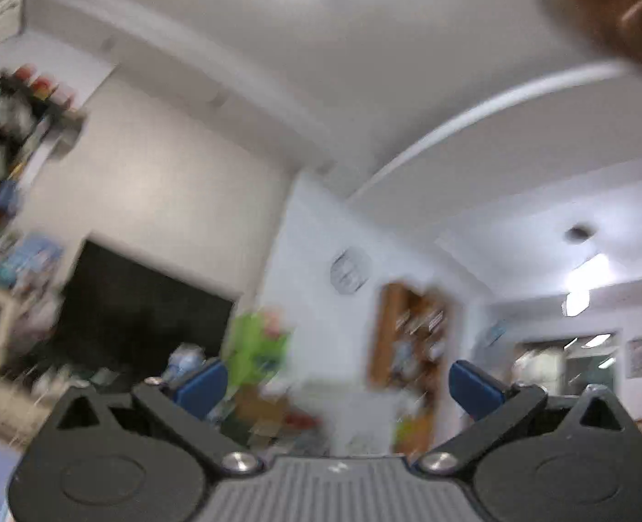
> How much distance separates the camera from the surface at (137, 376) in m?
1.62 m
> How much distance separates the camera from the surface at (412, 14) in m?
1.44 m
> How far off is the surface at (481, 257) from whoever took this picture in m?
3.44 m
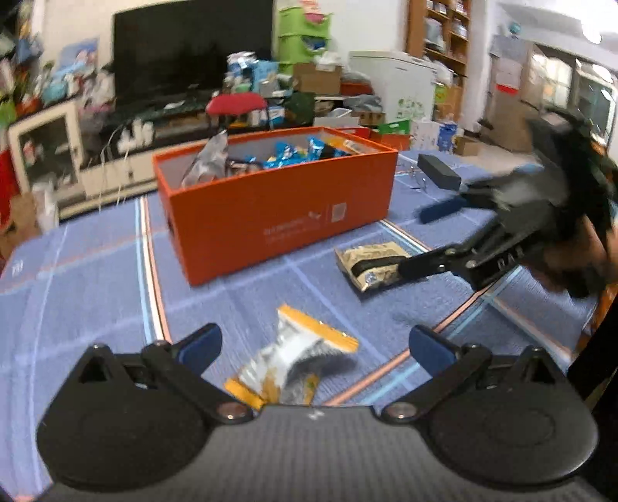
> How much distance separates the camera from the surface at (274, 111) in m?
1.50 m
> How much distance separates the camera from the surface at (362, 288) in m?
0.27 m
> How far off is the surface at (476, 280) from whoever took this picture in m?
0.17 m
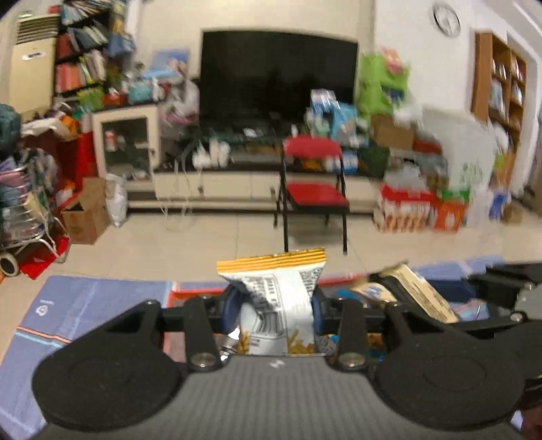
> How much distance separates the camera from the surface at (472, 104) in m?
1.80 m
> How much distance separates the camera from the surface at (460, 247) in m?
1.37 m
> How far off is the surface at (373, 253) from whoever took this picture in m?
1.27 m
